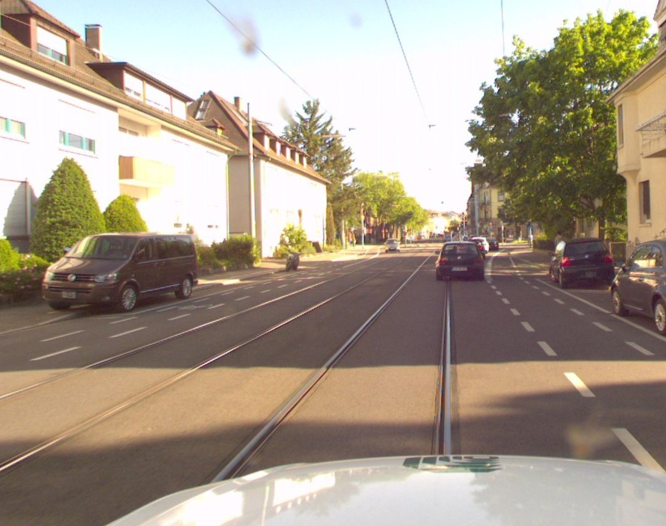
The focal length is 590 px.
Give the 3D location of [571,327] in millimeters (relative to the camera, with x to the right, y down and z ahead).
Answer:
(3988, 1073, 9242)

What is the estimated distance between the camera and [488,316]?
10.9 metres

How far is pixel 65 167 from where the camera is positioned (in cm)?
1993

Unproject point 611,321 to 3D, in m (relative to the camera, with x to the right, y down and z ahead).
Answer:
(4.96, 1.04, 9.76)

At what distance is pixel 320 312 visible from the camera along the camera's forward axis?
12.8m

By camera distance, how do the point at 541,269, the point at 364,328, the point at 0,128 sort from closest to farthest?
the point at 364,328 < the point at 0,128 < the point at 541,269

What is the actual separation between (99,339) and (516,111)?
1996 cm

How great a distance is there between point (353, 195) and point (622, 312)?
5865cm

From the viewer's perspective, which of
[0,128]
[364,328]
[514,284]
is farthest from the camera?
[0,128]

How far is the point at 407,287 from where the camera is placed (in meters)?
17.9

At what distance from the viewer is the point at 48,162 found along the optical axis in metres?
21.5

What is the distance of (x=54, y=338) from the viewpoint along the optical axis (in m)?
11.9

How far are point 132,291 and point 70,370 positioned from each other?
7918 millimetres

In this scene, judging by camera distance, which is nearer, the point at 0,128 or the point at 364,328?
the point at 364,328

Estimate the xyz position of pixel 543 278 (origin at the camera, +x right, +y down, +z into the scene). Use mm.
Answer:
(7661, 576, 20234)

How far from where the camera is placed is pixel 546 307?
39.6 feet

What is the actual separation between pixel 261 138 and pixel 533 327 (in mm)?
40296

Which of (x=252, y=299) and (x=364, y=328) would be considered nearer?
(x=364, y=328)

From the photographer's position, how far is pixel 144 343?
10202 millimetres

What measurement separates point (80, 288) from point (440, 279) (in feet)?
35.6

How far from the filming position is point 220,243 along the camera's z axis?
3242 centimetres

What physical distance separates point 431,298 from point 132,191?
17950 mm

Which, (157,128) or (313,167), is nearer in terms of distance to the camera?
(157,128)
